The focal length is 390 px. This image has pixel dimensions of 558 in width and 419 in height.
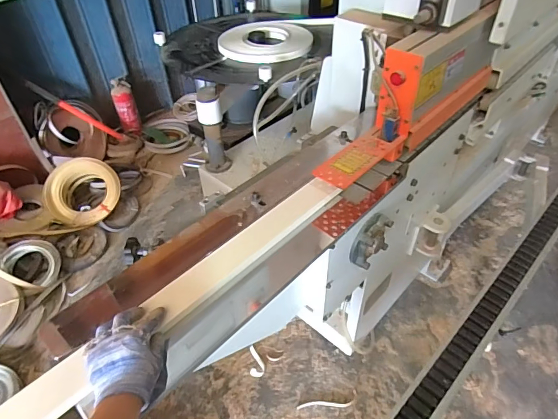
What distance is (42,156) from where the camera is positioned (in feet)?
6.912

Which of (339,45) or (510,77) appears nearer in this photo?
(339,45)

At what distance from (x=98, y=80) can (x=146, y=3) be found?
0.582 m

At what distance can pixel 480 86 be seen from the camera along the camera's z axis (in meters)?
1.048

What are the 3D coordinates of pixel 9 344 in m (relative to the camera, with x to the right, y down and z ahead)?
(-1.078, 0.541, 1.548)

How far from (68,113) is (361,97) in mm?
1926

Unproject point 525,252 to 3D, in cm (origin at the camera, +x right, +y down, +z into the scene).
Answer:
(45.2, 8.0, 71.1)

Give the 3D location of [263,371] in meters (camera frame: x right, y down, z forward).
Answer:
(-0.055, 0.598, 1.430)

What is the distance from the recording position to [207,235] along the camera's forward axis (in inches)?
27.55

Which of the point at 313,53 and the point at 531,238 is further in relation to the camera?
the point at 313,53

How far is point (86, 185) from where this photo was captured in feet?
7.190

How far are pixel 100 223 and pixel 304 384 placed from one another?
4.298 feet

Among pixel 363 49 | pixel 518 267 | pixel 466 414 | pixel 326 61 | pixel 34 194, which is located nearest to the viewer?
pixel 518 267

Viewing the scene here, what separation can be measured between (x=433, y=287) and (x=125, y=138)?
2072 millimetres

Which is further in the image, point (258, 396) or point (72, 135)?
point (72, 135)

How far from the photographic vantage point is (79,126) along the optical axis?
92.11 inches

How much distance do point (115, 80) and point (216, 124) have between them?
162.7cm

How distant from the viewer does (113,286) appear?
61.0 centimetres

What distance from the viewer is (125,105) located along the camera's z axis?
2536 mm

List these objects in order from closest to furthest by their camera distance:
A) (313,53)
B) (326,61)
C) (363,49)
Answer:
1. (363,49)
2. (326,61)
3. (313,53)

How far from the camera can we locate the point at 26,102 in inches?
83.50

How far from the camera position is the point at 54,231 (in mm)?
1970

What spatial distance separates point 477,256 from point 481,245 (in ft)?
0.247
